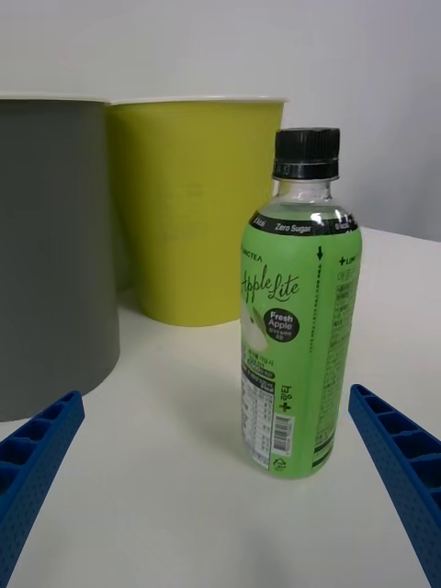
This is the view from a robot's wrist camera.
How far is the bottle from where the picture was taken in cm? A rough figure will do.
Answer:
Around 19 cm.
how far is point (x=295, y=142) from point (x=407, y=79) in real life
Answer in cm. A rough figure will do.
Answer:
Around 85 cm.
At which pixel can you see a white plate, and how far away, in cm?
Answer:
Not in the image.
Check whether point (x=140, y=499) lies at a greater depth than point (x=331, y=557). (Y/N)
Answer:
Y.
